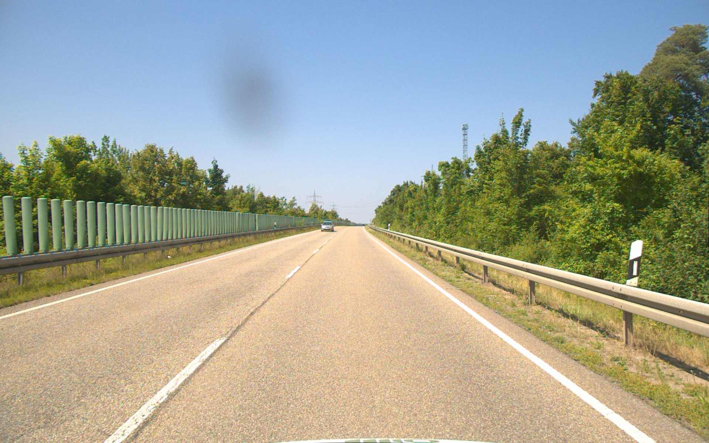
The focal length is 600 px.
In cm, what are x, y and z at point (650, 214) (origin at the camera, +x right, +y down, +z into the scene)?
(694, -9, 1427)

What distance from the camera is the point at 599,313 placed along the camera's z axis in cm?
1048

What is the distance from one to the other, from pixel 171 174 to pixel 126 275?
1247 inches

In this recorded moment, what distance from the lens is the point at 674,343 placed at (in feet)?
25.8

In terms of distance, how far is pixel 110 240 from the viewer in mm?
17892

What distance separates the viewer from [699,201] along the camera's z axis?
13.2 meters

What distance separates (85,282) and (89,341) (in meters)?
6.86

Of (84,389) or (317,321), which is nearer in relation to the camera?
(84,389)

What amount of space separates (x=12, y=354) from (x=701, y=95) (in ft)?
194

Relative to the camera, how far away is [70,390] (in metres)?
5.31

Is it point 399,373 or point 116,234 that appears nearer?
point 399,373

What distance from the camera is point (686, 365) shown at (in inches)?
268

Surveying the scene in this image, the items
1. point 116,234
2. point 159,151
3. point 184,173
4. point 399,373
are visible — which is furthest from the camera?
point 184,173

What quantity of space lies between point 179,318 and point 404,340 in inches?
149

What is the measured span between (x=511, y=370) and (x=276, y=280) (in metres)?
9.63

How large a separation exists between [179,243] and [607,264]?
16.2m

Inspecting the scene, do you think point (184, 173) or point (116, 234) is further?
point (184, 173)

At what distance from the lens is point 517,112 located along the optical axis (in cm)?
2668

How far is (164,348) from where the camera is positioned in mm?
7131

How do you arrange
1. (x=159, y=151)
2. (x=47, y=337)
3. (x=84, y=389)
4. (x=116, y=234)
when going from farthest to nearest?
1. (x=159, y=151)
2. (x=116, y=234)
3. (x=47, y=337)
4. (x=84, y=389)

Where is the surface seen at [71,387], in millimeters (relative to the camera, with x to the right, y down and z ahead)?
(-2603, 1457, 5378)

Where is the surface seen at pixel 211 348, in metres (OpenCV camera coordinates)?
(-1.77, 1.48, 7.09)

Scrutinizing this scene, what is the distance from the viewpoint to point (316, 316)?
9.61m
